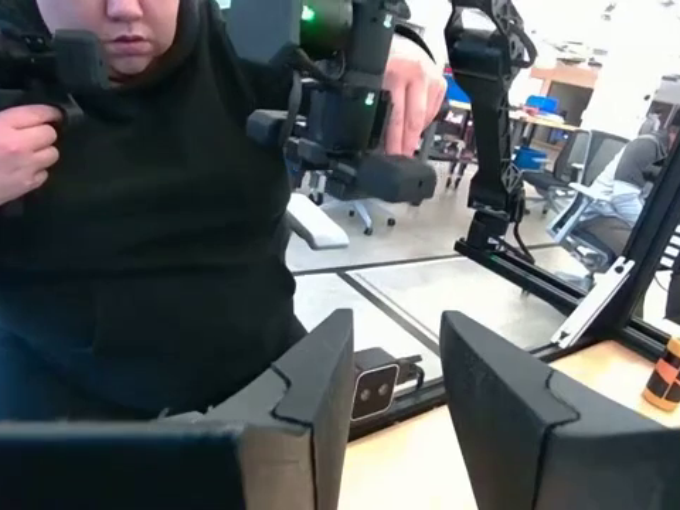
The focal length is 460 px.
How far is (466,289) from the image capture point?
278.1 centimetres

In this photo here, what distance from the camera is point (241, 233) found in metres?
0.504

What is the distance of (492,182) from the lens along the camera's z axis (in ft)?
2.443

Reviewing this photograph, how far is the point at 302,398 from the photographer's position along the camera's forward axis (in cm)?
6.5

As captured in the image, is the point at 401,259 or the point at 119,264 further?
the point at 401,259

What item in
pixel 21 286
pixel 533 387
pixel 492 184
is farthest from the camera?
pixel 492 184

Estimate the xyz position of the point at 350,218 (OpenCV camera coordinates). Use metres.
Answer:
(0.086, -0.282, 3.581)

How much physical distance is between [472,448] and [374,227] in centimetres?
348.2

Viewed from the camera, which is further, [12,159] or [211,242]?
[211,242]

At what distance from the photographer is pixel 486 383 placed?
0.077 metres

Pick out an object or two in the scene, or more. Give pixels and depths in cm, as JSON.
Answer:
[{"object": "person", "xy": [121, 213], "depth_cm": 43.4}]

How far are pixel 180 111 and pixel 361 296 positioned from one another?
2.019m

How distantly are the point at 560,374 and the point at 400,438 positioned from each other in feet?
1.048

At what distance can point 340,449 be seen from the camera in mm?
84

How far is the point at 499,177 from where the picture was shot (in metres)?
0.733

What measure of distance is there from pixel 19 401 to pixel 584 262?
110.58 inches

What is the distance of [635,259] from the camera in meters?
0.577

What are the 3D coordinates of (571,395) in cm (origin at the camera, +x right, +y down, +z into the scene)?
(3.3, 2.0, 6.5)
